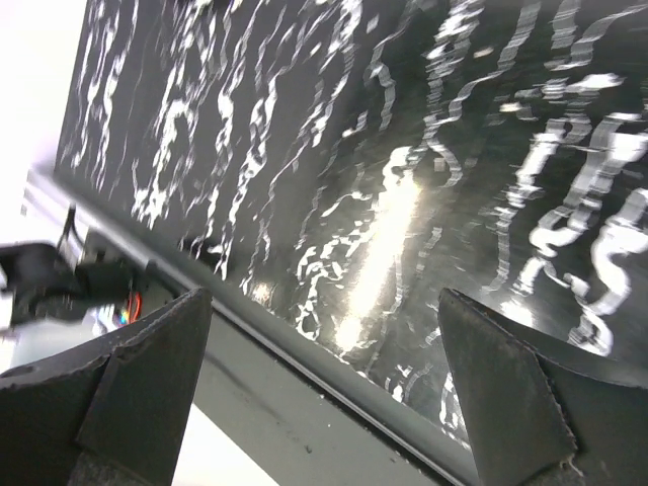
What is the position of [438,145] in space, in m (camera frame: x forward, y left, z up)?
(0.323, -0.090, 0.083)

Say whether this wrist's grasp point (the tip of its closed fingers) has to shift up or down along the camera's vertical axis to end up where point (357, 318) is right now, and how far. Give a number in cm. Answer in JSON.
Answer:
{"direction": "down", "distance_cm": 4.6}

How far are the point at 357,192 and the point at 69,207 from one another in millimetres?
483

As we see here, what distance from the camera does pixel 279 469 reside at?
1.354 ft

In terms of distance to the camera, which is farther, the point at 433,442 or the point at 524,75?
the point at 433,442

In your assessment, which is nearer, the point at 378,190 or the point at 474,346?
the point at 474,346

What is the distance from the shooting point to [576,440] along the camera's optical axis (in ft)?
0.219

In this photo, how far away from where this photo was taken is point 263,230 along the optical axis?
1.365ft

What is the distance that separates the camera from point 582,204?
27.5 centimetres

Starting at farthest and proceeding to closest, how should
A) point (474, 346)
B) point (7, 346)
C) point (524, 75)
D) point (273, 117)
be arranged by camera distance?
1. point (7, 346)
2. point (273, 117)
3. point (524, 75)
4. point (474, 346)

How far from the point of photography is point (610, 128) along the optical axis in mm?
266

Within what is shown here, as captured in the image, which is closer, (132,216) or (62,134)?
(132,216)

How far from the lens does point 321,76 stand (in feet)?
1.228

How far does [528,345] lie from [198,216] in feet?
1.397

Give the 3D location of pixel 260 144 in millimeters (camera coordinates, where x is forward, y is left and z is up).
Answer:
(413, 70, 107)

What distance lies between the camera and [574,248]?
0.278 meters

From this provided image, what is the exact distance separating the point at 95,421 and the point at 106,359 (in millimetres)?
12

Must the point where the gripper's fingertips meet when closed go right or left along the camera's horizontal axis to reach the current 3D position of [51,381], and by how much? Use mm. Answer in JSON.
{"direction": "left", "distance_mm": 47}

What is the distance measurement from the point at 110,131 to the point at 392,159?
1.363ft

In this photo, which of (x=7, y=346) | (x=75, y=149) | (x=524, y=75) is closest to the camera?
(x=524, y=75)

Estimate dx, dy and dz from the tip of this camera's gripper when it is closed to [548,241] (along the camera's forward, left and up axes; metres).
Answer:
(0.137, -0.162, 0.024)

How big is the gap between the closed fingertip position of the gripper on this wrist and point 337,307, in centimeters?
23.0

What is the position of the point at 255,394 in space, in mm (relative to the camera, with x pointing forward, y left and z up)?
(427, 78, -159)

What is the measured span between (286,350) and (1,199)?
0.576 metres

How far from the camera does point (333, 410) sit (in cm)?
38.0

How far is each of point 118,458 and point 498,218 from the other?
0.945 ft

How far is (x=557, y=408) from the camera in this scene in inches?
2.84
